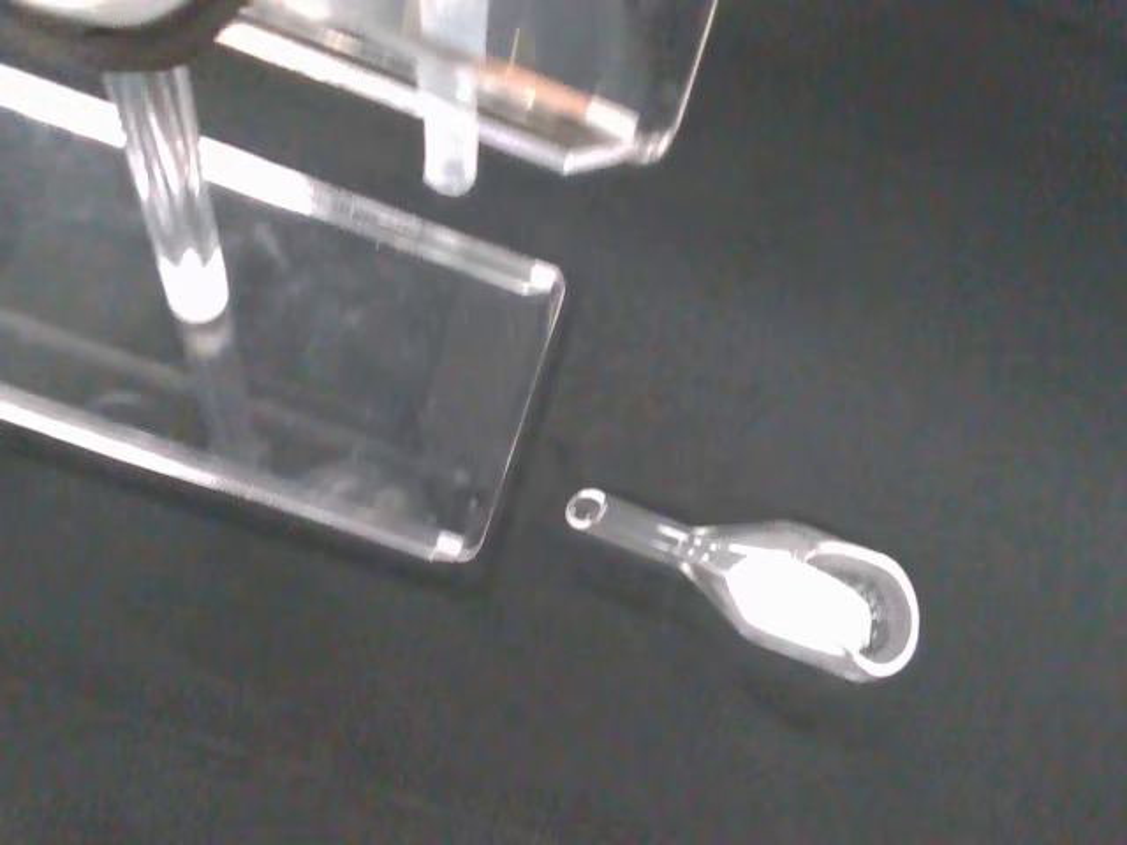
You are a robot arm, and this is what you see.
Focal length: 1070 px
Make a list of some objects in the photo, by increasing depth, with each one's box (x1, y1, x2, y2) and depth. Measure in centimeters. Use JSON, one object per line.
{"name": "clear glass tube", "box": [104, 67, 229, 324], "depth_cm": 23.4}
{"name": "clear glass tube", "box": [565, 489, 919, 681], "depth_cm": 31.6}
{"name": "clear acrylic tray", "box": [0, 65, 564, 562], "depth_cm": 32.1}

